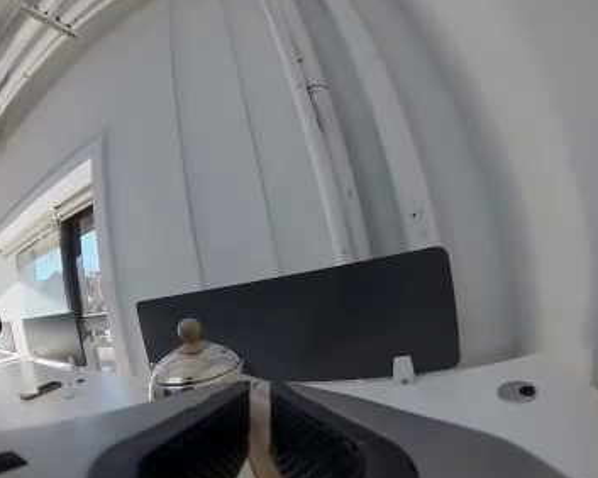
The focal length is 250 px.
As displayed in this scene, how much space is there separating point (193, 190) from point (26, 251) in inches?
86.04

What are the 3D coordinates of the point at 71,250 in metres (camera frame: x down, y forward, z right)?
(0.060, 1.425, -1.628)

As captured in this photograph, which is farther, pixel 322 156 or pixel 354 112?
pixel 354 112

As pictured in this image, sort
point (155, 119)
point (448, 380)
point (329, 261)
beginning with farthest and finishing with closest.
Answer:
point (155, 119) → point (329, 261) → point (448, 380)

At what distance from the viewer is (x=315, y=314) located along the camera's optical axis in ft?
1.67

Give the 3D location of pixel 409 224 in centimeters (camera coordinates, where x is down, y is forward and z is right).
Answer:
(-3.9, 65.8, 28.9)

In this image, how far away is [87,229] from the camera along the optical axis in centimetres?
140.7

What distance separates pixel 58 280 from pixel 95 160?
3.725 feet

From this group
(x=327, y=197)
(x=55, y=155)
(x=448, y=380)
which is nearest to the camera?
(x=448, y=380)

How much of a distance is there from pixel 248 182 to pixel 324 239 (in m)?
0.33

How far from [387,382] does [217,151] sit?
896 millimetres

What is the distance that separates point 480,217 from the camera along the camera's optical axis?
70.7 centimetres

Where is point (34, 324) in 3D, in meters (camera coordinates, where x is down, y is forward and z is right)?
(0.443, 0.886, -1.382)

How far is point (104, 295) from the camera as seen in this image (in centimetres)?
96.1

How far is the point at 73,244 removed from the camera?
4.687ft

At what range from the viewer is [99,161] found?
1019 mm

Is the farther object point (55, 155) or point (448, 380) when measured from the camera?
point (55, 155)

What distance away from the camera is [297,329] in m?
0.52

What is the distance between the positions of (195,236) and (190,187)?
19.4 centimetres

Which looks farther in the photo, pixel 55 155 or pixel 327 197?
pixel 55 155

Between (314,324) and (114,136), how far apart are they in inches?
50.39

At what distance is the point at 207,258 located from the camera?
888mm

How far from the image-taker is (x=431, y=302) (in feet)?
1.49
